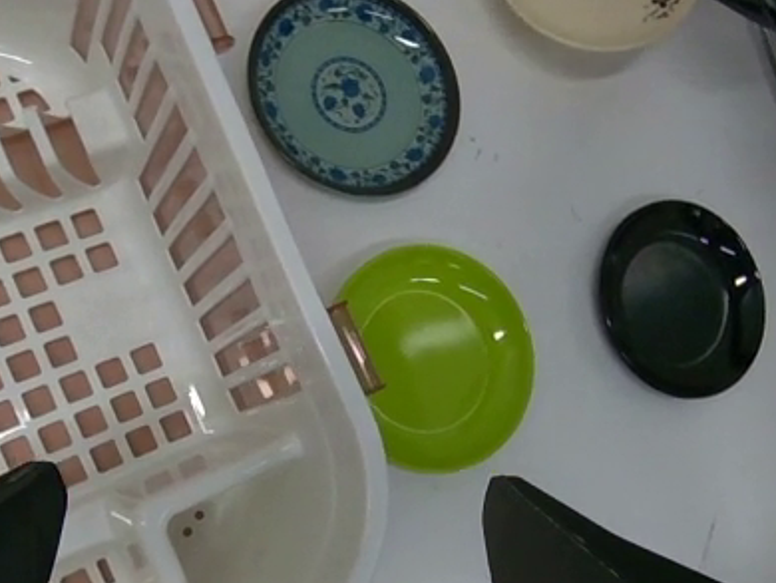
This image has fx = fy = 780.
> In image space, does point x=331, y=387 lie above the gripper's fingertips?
Yes
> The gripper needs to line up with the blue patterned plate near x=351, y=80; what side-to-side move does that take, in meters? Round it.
0.04 m to the right
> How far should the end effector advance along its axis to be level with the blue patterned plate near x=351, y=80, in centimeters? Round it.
42 cm
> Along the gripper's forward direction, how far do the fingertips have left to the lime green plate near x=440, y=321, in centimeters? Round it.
29 cm
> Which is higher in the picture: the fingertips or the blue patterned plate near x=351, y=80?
The blue patterned plate near x=351, y=80
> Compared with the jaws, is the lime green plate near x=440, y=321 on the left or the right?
Right
